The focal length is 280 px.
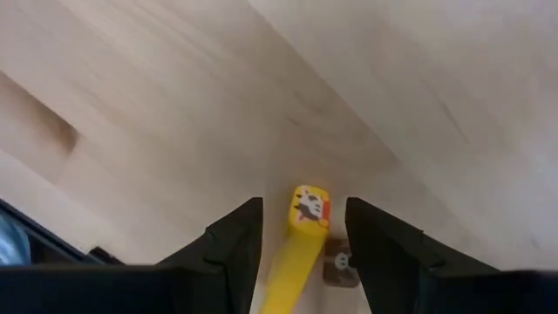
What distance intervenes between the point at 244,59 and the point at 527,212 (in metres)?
0.113

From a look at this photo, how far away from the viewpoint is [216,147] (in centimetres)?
11.7

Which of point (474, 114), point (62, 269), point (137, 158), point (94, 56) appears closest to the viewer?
point (62, 269)

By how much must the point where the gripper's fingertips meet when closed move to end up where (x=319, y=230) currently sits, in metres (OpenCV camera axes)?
(0.003, 0.006, -0.011)

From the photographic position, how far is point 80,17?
0.101 m

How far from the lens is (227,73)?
0.099 m

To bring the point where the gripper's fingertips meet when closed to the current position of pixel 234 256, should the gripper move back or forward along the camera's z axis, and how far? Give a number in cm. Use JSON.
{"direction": "back", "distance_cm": 4.5}

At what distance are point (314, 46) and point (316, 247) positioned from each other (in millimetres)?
68

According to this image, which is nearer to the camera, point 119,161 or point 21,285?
point 21,285

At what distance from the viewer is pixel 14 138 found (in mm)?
142

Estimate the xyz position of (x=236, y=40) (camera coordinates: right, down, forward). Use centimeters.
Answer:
(-1.4, -3.9, 9.3)

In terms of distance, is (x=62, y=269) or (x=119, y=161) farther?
(x=119, y=161)

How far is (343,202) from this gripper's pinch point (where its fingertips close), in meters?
0.017

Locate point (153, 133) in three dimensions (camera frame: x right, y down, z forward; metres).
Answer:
(-0.054, -0.011, 0.120)

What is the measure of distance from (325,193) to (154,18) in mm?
88

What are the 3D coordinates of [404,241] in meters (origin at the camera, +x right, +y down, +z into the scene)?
(0.030, 0.020, 0.069)

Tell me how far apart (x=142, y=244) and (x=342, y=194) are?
0.402 feet

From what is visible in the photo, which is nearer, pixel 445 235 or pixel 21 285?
pixel 21 285

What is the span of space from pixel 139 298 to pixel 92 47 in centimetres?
10.6

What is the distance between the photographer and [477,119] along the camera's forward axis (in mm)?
88

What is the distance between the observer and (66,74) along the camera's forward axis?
11.5 centimetres

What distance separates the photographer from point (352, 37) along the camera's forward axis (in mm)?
85

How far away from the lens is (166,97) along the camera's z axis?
0.110 metres

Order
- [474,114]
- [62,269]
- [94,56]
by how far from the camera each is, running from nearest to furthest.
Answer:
[62,269]
[474,114]
[94,56]

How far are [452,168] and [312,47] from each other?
6.4 cm

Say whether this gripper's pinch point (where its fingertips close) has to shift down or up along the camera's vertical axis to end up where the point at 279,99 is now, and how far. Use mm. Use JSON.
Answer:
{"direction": "up", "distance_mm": 39}

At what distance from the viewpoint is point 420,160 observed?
9.9cm
